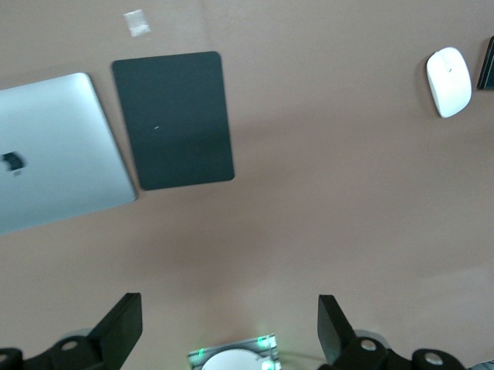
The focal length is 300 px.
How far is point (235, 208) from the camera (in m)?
0.539
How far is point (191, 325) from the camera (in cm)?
62.5
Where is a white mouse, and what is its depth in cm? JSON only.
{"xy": [448, 75], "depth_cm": 47.7}
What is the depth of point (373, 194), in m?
0.561
